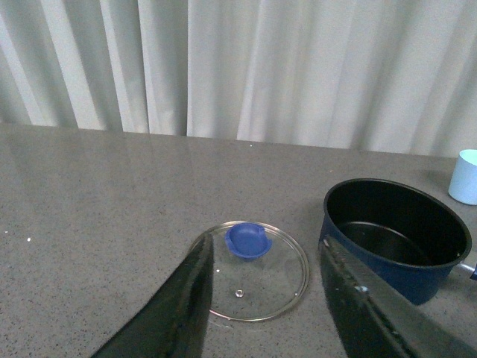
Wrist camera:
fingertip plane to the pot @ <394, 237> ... 273 millimetres.
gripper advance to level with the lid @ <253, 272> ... 205 millimetres.
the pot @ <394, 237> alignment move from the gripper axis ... Right by 232 millimetres, down by 229 millimetres.
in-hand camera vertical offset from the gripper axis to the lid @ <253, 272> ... Down by 230 millimetres.
